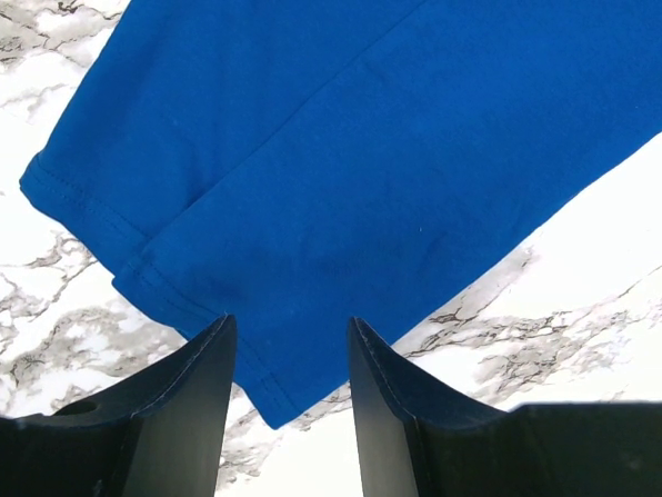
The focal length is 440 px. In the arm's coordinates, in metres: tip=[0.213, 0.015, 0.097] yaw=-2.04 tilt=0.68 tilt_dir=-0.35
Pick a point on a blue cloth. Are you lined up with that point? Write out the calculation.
Blue cloth: pixel (296, 167)
Spot straight below the gripper: (312, 276)
Gap right in the image ~ -0.008 m
Gap up in the image ~ 0.055 m
Image right, in the arm's axes = (cos(yaw), sin(yaw)) = (cos(-2.04), sin(-2.04)) = (-0.452, -0.892)
Image up, in the arm's axes = (-sin(yaw), cos(yaw)) = (0.892, -0.452)
Move = gap right * image right + gap up * image up = -0.008 * (-0.452, -0.892) + 0.055 * (0.892, -0.452) = (0.053, -0.018) m
New position = tip + move = (0.213, 0.015) + (0.053, -0.018) = (0.266, -0.003) m
Distance to move = sqrt(0.053**2 + (-0.018)**2) = 0.056 m
Lined up (within 0.02 m)? 0.056 >= 0.02, so no
